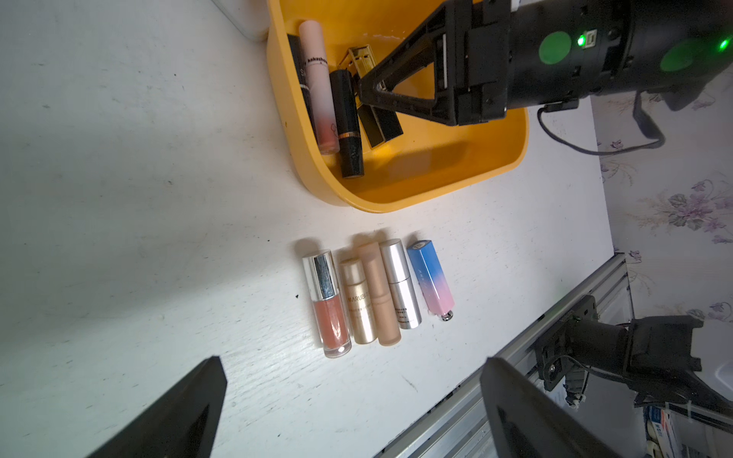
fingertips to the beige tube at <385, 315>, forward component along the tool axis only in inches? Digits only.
3.9
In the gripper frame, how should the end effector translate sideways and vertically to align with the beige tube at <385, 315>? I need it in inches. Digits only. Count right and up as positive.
0.8, -2.9
